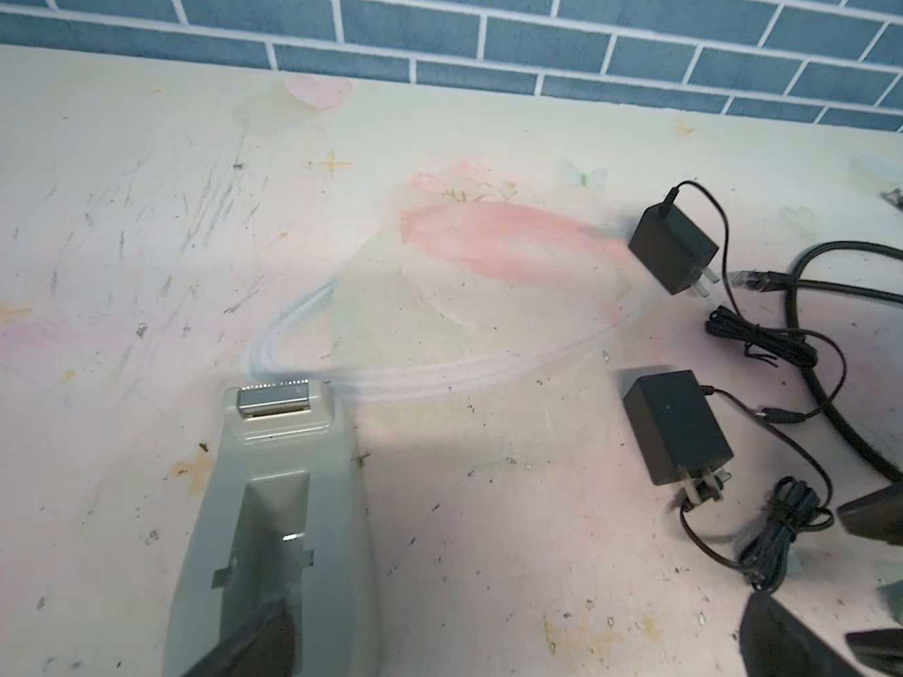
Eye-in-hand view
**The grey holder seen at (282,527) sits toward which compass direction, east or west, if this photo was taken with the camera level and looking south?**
east

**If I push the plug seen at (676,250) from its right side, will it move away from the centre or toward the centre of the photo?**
toward the centre

